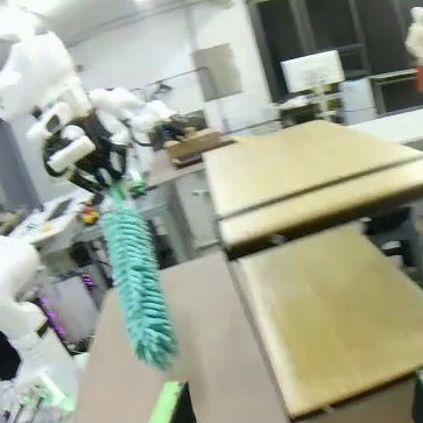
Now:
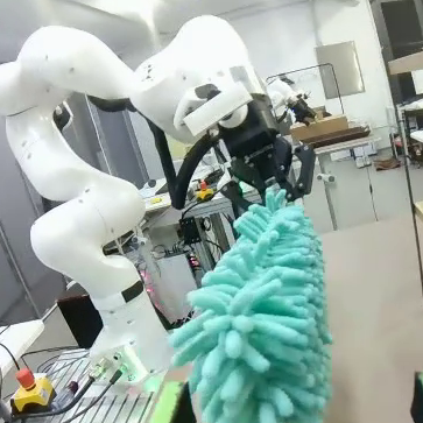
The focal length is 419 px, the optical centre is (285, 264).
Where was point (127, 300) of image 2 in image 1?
[39, 337]
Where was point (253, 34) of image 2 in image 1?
[130, 43]
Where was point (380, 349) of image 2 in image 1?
[227, 359]
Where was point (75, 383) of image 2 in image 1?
[7, 412]
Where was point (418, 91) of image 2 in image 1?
[294, 89]
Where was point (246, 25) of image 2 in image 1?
[123, 34]
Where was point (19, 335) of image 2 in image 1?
out of view
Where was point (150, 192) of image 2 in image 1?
[41, 219]
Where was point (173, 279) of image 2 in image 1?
[71, 300]
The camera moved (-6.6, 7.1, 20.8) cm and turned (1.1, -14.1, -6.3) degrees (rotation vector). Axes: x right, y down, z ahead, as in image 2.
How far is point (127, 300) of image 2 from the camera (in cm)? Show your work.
Match in image 1: (39, 337)
Lens distortion: too large to triangulate
Depth by eye: about 78.9 cm
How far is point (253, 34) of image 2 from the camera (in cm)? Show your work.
Match in image 1: (130, 43)
Lens distortion: too large to triangulate
Depth by eye: about 529.9 cm
